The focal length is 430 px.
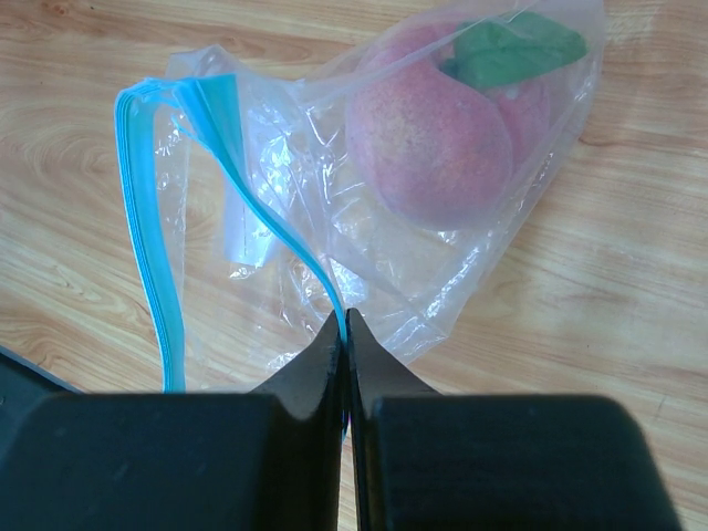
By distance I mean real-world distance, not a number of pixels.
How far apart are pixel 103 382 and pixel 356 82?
0.280 metres

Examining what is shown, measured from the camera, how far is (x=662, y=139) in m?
0.169

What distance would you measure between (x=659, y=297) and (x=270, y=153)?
0.199 m

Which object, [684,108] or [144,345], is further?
[144,345]

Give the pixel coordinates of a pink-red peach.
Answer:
(426, 144)

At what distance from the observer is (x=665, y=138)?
168mm

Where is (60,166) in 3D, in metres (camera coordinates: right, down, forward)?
(-0.208, -0.070, 0.305)

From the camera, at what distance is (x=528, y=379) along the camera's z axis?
20.1cm

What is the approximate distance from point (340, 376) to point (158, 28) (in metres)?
0.261

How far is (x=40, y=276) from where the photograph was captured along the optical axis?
330 millimetres

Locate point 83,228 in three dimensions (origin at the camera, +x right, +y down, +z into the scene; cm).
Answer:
(-19.0, -2.5, 30.4)

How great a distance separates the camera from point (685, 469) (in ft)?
0.595

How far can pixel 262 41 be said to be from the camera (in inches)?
9.06

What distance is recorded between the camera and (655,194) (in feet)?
0.564

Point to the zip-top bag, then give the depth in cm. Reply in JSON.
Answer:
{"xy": [332, 220], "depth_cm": 23.0}

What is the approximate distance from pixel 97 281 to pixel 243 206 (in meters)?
0.140

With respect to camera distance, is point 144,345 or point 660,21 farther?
point 144,345

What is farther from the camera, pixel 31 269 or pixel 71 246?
pixel 31 269

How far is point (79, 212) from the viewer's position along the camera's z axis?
30.3cm
